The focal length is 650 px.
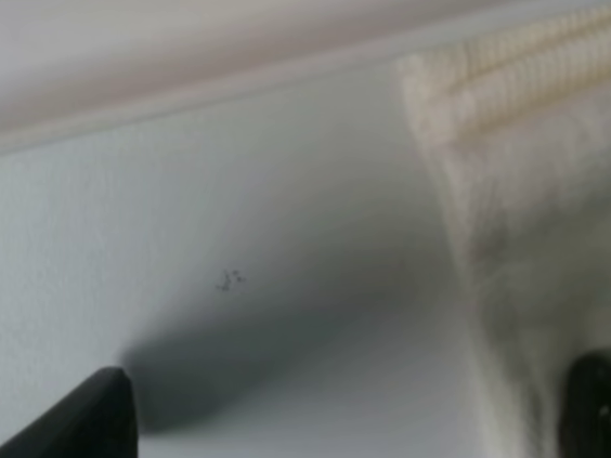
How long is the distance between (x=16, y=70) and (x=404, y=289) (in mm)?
69

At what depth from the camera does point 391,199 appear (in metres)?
0.105

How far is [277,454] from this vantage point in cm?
12.7

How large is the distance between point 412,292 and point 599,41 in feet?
0.159

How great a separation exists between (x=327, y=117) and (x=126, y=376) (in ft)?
0.189

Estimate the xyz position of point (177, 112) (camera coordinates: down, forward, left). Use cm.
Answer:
(-1.8, 9.9, 1.9)

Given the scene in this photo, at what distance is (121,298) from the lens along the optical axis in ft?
0.370

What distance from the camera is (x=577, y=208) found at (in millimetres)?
106

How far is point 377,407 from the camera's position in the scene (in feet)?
0.402

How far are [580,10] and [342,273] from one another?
5.4cm

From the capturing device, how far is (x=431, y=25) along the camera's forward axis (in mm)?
94

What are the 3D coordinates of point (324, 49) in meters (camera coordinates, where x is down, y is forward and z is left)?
(-0.026, 0.096, -0.003)

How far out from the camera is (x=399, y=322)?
0.115 metres

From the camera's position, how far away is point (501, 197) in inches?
4.13

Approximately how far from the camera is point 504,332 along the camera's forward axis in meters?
0.115

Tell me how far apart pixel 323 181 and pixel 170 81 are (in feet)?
0.090

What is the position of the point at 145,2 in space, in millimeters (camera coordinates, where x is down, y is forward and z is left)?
(-31, 93, 22)
